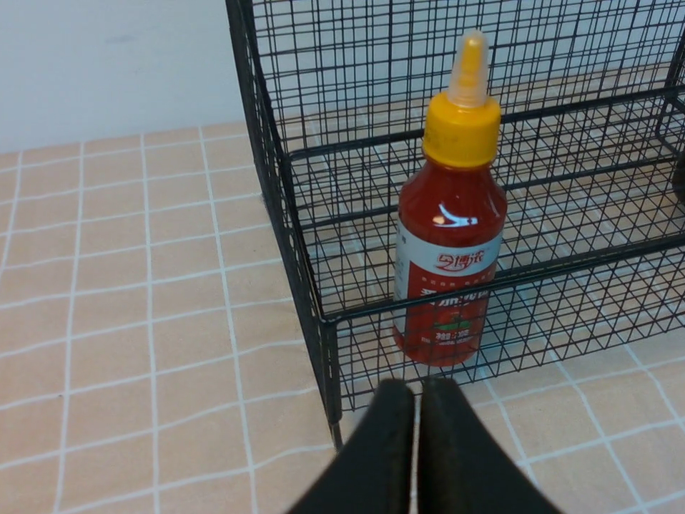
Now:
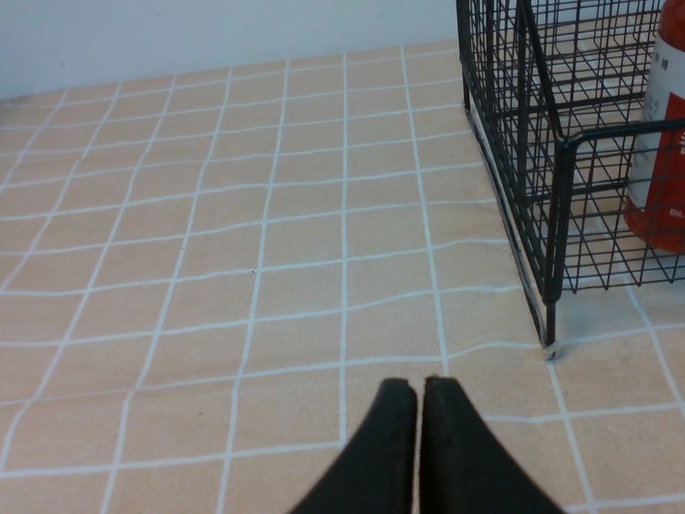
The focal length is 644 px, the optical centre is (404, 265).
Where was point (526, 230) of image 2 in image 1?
[314, 351]
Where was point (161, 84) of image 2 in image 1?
out of view
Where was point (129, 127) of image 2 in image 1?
out of view
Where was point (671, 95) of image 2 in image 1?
[411, 263]
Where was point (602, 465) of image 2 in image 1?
out of view
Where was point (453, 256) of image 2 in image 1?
[256, 362]
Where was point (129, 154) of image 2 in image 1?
out of view
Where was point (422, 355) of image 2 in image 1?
[231, 469]
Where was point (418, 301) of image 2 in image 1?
[225, 413]
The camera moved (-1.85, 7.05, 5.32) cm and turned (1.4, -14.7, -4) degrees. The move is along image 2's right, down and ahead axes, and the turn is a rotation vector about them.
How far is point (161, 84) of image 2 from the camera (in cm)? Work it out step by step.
Match in image 1: out of view, so can't triangulate
Estimated depth ≈ 54.4 cm
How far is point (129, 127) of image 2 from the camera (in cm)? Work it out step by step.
Match in image 1: out of view, so can't triangulate
Estimated depth ≈ 49.4 cm
